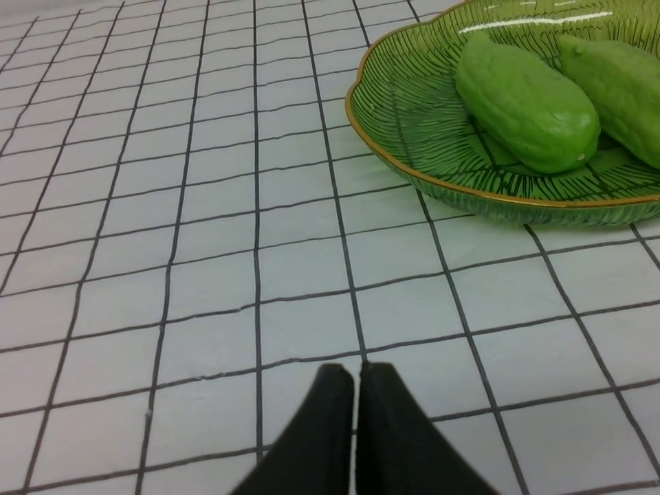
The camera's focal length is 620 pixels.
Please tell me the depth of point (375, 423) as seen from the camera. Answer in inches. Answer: It's roughly 3.6in from the lens.
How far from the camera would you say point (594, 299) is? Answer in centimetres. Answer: That's 27.7cm.
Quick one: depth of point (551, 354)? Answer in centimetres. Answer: About 25.9cm from the camera.
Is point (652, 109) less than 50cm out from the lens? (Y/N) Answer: Y
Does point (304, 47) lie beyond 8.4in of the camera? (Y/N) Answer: Y
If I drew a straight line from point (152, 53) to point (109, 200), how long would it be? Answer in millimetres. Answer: Just about 223mm.
